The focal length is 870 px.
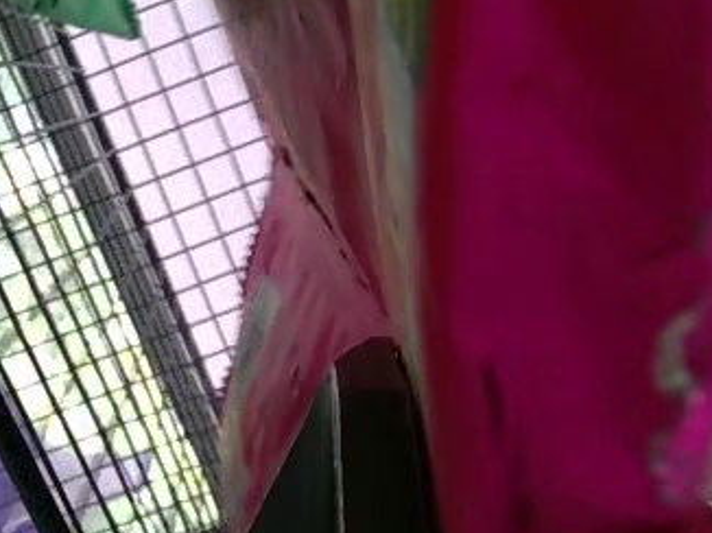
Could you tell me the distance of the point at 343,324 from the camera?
0.116 m

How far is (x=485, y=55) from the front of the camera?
5.2 centimetres

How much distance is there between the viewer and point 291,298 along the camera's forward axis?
0.454ft

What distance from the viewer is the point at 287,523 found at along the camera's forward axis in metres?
0.071

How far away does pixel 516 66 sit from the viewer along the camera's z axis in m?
0.051

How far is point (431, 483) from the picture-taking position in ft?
0.225

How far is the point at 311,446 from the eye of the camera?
7.8cm

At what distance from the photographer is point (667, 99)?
0.048 m
